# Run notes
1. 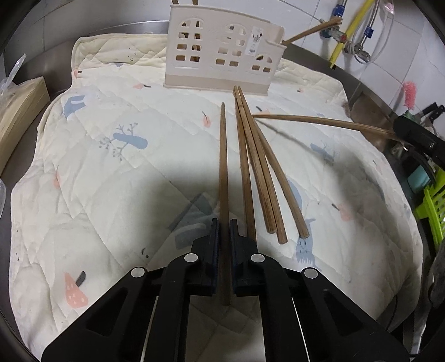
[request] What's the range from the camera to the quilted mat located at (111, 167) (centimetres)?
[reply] The quilted mat located at (111, 167) sits about 13.7 cm away.
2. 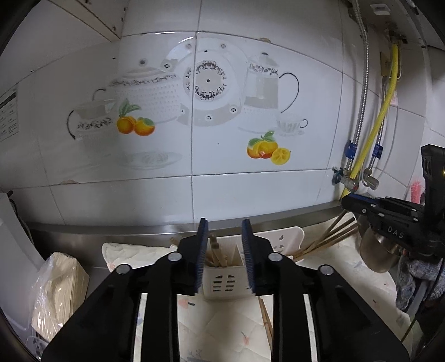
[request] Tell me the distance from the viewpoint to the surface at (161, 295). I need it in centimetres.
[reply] It's roughly 5.7 cm from the lens.
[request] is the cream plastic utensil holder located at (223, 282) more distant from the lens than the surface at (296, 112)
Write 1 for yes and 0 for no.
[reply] 0
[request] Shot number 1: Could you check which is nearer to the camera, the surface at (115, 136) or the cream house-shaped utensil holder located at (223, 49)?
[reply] The surface at (115, 136) is closer to the camera.
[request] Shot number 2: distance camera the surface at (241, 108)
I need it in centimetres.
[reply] It's roughly 27.0 cm from the lens.
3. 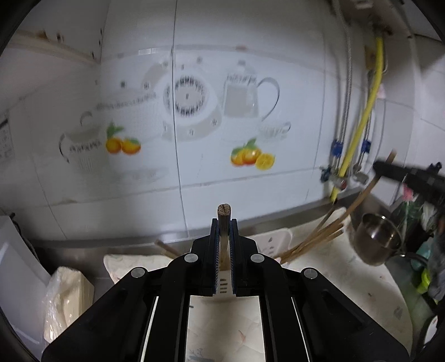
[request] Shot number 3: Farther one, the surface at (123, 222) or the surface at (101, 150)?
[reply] My answer is the surface at (123, 222).
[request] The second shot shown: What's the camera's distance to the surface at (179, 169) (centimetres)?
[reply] Around 29.4 cm.
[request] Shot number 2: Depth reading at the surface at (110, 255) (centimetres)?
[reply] Estimated at 28.1 cm.
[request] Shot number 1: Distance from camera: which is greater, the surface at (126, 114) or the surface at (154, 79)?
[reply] The surface at (154, 79).
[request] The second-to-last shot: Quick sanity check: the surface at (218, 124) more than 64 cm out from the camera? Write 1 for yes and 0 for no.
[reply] 0
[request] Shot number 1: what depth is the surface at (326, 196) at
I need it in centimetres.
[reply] Close to 17.0 cm.
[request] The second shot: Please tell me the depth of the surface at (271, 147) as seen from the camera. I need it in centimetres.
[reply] The surface at (271, 147) sits about 31.7 cm away.
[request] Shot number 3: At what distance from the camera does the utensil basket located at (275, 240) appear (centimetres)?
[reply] About 33.2 cm from the camera.
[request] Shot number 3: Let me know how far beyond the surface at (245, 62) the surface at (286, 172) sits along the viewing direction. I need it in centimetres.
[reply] 13.4 cm farther.
